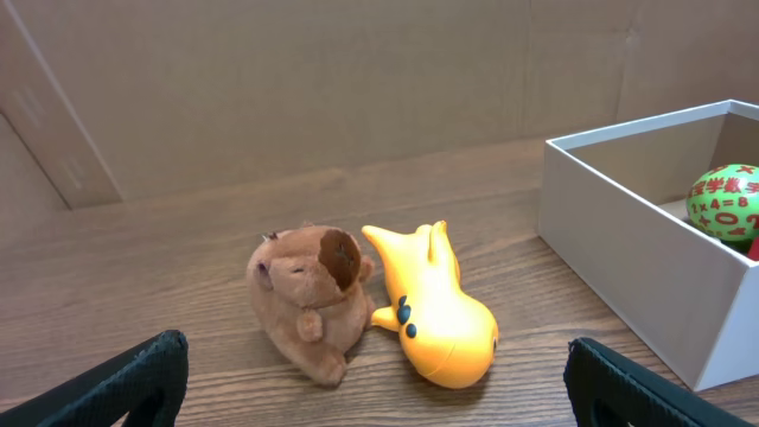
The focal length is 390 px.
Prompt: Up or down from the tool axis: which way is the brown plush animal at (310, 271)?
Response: Down

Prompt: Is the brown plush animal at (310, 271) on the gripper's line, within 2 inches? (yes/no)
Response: No

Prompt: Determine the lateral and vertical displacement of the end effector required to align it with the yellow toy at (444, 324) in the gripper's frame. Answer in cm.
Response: 3.9 centimeters right; 9.2 centimeters down

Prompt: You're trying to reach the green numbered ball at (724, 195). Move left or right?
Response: Right

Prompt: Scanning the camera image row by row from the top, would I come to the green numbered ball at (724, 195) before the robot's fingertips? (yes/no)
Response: Yes

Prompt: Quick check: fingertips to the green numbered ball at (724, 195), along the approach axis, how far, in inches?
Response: Around 8.5 inches

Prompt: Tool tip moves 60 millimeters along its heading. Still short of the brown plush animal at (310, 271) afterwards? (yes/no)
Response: Yes

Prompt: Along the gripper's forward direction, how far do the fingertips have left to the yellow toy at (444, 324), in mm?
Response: Around 112 millimeters

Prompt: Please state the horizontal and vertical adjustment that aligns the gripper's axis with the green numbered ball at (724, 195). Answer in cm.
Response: 28.0 centimeters right; 5.0 centimeters down

